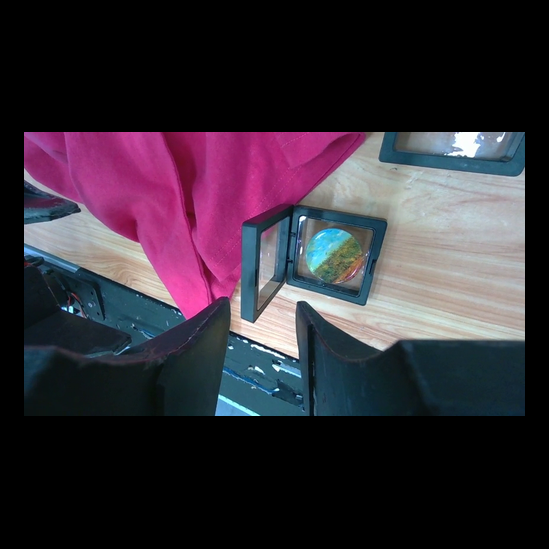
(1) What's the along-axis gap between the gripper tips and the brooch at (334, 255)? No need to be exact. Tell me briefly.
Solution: About 50 millimeters, forward only.
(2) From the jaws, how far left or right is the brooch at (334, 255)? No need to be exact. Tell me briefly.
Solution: 53 millimeters to the right.
